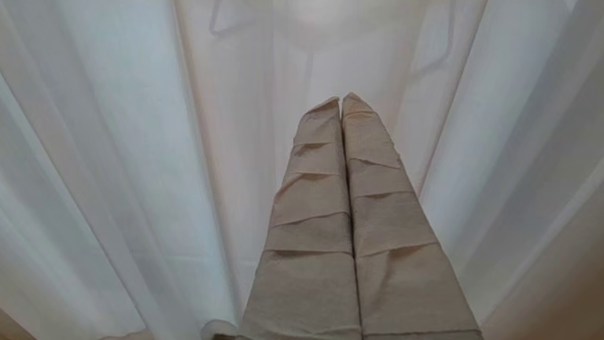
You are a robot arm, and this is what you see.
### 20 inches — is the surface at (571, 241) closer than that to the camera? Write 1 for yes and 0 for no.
0

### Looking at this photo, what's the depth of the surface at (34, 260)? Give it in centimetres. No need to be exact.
It's about 84 centimetres away.

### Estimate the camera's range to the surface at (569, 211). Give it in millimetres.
The depth is 662 millimetres.

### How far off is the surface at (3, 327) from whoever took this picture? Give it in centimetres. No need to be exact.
It's 106 centimetres away.

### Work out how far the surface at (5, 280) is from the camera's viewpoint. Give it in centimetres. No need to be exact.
About 84 centimetres.

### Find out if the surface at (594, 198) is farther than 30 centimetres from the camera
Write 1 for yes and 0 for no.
1

